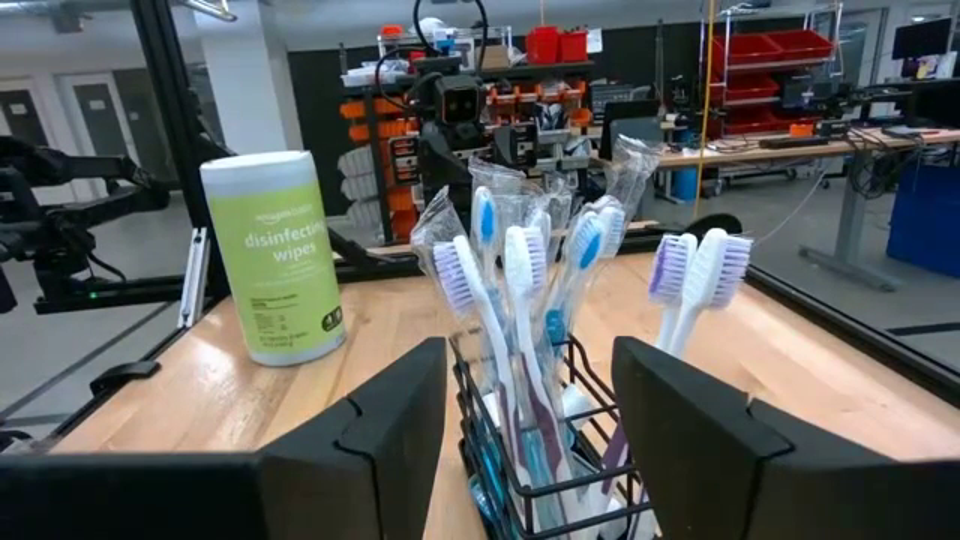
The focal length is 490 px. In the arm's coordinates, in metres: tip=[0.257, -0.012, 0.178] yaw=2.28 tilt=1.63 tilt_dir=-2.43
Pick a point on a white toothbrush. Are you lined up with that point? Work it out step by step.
White toothbrush: at (675, 255)
Going straight down, the gripper lands: below the image
Offset right in the image ~ 0.070 m
Offset up in the image ~ 0.100 m
Image right, in the arm's axes = (cos(yaw), sin(yaw)) = (cos(2.28), sin(2.28)) = (-0.651, 0.759)
Image up, in the arm's axes = (-sin(yaw), cos(yaw)) = (-0.759, -0.651)
Move = offset right * image right + offset up * image up = 0.070 * (-0.651, 0.759) + 0.100 * (-0.759, -0.651) = (-0.121, -0.012) m
New position = tip + move = (0.257, -0.012) + (-0.121, -0.012) = (0.136, -0.024) m
Length of the move = sqrt((-0.121)**2 + (-0.012)**2) = 0.122 m
Lined up (within 0.02 m)? 0.122 >= 0.02, so no
